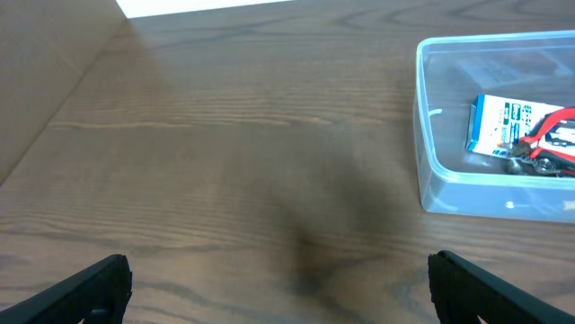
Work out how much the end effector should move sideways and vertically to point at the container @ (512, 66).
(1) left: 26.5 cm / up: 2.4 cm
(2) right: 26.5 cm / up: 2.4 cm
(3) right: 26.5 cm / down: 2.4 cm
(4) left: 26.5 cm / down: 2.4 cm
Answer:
2
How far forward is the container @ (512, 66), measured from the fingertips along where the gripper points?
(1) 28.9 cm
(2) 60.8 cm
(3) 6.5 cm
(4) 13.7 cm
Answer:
1
